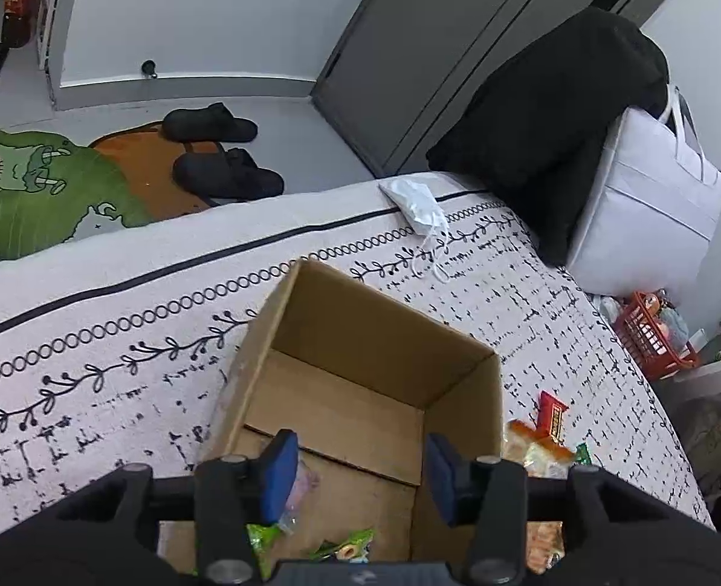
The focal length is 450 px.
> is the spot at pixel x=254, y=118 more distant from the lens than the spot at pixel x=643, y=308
yep
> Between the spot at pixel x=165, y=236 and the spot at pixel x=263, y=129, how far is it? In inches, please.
about 41.6 inches
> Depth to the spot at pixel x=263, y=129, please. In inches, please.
about 50.8 inches
